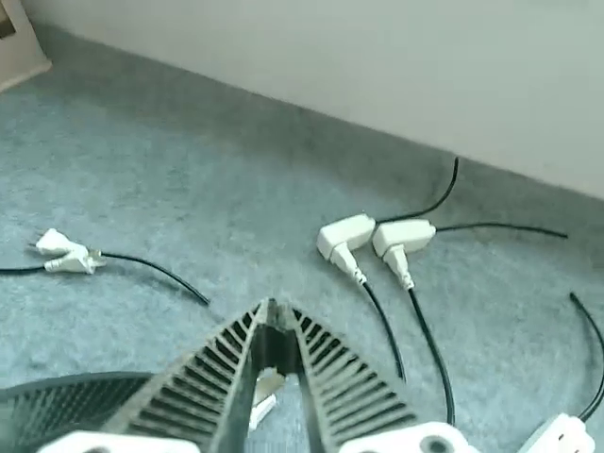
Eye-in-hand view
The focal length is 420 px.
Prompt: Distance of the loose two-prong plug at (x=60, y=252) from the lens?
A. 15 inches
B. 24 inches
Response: A. 15 inches

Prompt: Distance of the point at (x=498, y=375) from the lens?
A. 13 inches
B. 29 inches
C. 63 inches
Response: A. 13 inches

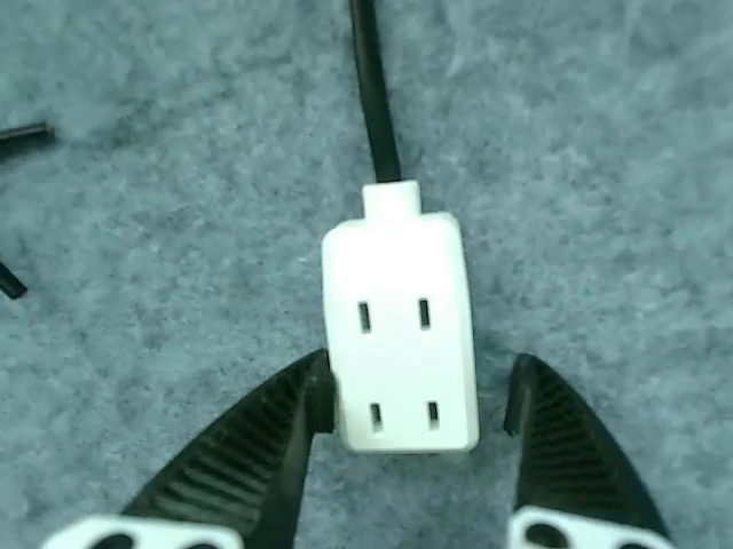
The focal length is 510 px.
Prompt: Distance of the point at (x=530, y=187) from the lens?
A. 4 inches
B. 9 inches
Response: A. 4 inches

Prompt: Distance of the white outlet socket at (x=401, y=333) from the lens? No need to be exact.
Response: 4 inches

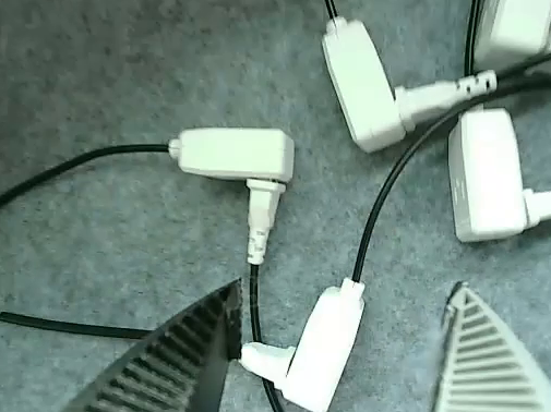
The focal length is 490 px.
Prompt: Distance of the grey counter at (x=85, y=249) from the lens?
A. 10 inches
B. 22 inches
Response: A. 10 inches

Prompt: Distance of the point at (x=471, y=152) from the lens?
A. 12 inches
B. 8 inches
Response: B. 8 inches

